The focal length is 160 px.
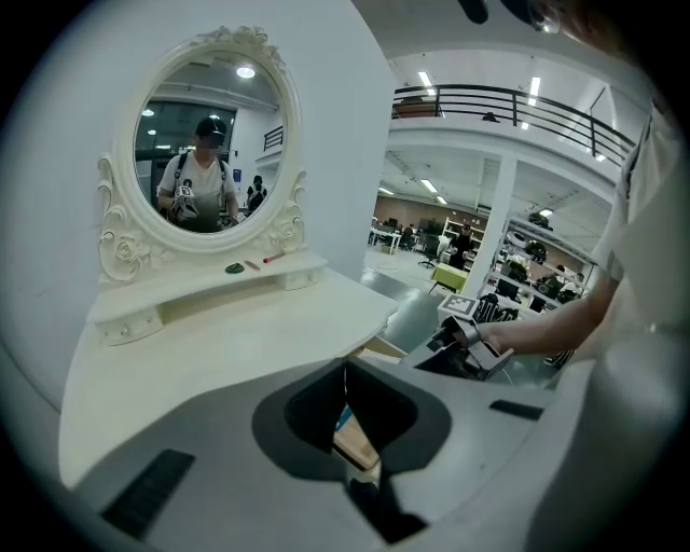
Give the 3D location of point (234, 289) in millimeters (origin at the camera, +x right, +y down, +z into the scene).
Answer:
(-358, 41, 487)

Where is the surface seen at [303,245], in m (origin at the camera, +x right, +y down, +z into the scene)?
(-0.159, -0.133, 0.660)

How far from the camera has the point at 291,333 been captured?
0.380m

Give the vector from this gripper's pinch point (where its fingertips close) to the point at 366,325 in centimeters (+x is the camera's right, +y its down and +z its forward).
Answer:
(6.2, 8.5, 34.6)

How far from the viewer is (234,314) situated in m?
0.398

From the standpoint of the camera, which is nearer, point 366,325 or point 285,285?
point 366,325

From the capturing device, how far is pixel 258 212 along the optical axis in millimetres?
488

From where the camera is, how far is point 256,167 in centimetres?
43.8

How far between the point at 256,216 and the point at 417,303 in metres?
2.544

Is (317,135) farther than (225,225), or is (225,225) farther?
(317,135)

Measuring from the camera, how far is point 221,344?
0.988 feet

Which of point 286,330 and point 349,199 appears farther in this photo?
point 349,199

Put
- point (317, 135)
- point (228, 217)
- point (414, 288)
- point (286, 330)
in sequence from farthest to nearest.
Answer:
1. point (414, 288)
2. point (317, 135)
3. point (228, 217)
4. point (286, 330)

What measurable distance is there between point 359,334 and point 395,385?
0.362 m

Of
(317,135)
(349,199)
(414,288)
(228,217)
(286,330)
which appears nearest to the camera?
(286,330)

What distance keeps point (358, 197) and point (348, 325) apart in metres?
0.709

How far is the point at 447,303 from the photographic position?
28.0 cm

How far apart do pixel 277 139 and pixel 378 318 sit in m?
0.694

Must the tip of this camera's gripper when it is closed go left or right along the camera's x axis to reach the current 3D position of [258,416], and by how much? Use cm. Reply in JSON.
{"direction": "left", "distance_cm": 3.9}

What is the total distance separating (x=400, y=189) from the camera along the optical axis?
4.269 metres

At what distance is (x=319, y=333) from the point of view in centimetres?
39.8

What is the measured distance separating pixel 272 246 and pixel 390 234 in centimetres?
481.9

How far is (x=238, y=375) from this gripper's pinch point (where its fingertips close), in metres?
0.279

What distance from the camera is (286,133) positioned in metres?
0.436

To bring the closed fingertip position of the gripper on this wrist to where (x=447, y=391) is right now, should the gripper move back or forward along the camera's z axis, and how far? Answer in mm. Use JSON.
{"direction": "back", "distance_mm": 54}

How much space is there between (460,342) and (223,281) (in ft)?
1.753

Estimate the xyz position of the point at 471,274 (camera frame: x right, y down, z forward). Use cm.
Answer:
(192.0, -4.1, 204.0)
